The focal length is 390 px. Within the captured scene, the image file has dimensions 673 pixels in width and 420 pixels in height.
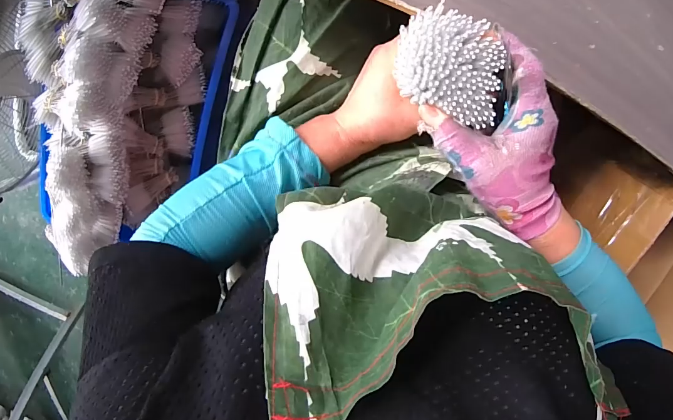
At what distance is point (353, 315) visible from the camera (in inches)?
7.76

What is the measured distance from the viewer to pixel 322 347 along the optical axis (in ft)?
0.579

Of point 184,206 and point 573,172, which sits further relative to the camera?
point 573,172

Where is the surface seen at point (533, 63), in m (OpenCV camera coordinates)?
(0.128, -0.096, 0.216)

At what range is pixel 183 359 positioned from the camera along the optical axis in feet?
0.617

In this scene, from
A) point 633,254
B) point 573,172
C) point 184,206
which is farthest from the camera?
point 573,172

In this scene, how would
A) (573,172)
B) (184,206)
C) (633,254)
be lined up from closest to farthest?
(184,206) < (633,254) < (573,172)

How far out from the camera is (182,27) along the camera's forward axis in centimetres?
59.0

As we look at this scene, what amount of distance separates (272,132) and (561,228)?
0.782 ft

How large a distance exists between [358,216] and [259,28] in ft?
0.797

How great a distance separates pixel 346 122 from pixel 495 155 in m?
0.121

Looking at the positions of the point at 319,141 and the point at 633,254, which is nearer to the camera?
the point at 319,141

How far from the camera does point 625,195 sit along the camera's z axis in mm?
416

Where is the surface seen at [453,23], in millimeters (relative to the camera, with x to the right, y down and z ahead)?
(75, -122, 222)

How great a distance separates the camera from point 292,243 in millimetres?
204

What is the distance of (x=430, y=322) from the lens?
204 millimetres

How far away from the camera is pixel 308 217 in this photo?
215 millimetres

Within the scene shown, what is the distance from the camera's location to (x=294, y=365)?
166 millimetres

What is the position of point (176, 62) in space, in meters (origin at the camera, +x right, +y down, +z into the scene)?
(-0.291, -0.254, 0.605)

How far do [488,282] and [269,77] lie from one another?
0.282 meters

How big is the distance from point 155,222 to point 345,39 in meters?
0.237

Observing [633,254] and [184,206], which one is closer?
[184,206]

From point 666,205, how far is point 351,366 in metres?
0.445
